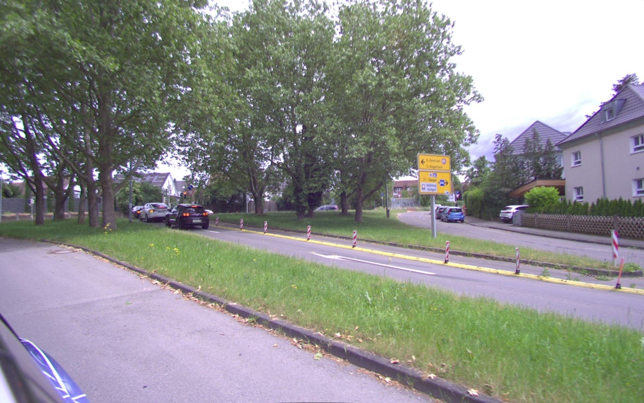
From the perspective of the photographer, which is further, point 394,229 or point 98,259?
point 394,229

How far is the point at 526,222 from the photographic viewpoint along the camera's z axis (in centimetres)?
2663

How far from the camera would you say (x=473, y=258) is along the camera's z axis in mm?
11638

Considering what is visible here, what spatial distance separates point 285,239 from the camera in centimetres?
1663

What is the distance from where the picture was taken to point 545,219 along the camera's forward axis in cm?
2422

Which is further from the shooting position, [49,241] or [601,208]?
[601,208]

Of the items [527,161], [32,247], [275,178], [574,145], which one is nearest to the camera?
[32,247]

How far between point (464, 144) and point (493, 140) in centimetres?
1190

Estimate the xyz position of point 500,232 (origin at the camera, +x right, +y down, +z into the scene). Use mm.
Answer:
(13005, 2185, 23698)

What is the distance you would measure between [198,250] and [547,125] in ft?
135

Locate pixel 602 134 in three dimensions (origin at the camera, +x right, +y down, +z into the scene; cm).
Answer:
(2106, -469, 2466)

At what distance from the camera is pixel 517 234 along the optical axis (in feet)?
71.0

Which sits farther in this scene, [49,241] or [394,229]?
[394,229]

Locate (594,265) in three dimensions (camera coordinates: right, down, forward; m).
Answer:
(7.93, 1.81, 9.56)

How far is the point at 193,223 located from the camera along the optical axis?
2122cm

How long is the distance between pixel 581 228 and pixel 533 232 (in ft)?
8.24

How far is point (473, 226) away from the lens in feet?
97.8

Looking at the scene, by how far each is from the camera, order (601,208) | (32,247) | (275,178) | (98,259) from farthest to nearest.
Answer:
1. (275,178)
2. (601,208)
3. (32,247)
4. (98,259)

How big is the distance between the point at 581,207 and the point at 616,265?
14.7 metres

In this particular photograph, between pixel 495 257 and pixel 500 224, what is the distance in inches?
793

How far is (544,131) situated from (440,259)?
116ft

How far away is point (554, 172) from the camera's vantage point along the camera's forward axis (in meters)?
31.8

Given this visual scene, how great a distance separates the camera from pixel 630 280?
27.4 ft
